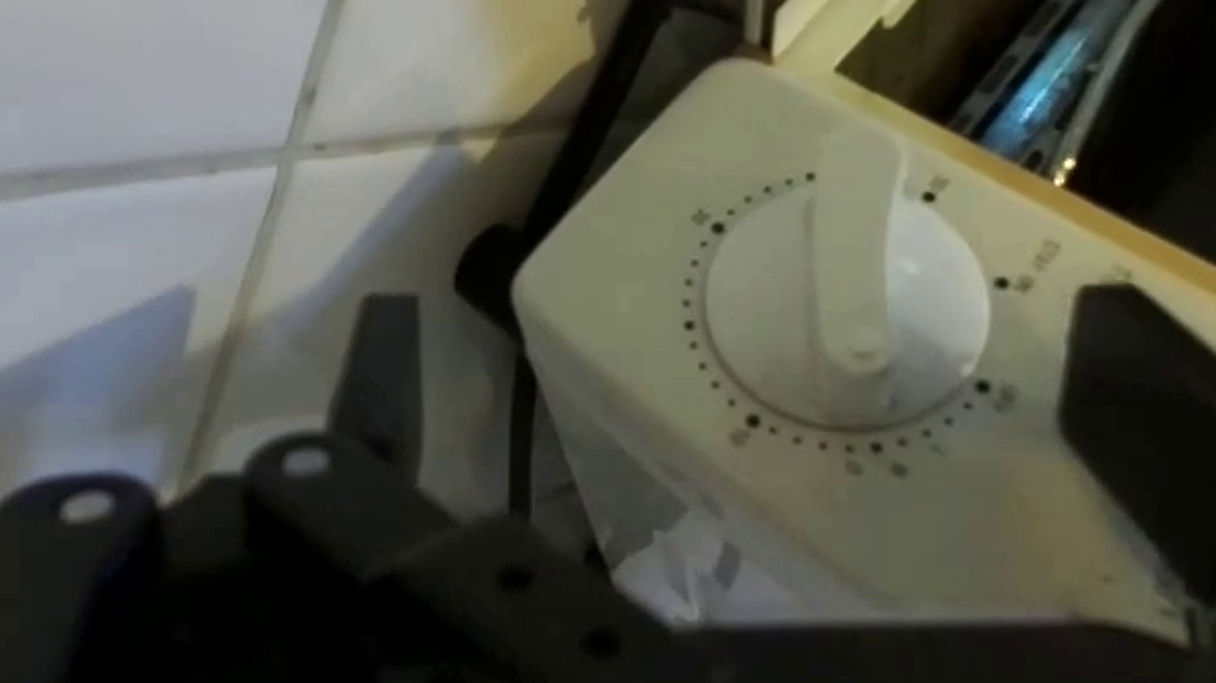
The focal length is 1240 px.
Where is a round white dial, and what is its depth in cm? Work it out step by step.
Pixel: (842, 290)
Endpoints: (762, 204), (944, 396)
Size in the image = sqrt((944 - 762)**2 + (396 - 204)**2) = 265 px
Actual size ~ 3.8 cm
Distance from the camera = focal length * actual size / size in the image = 1240 * 3.8 / 265 = 17.8 cm
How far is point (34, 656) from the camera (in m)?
0.090
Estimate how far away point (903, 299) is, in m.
0.177
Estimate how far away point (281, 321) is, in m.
0.188
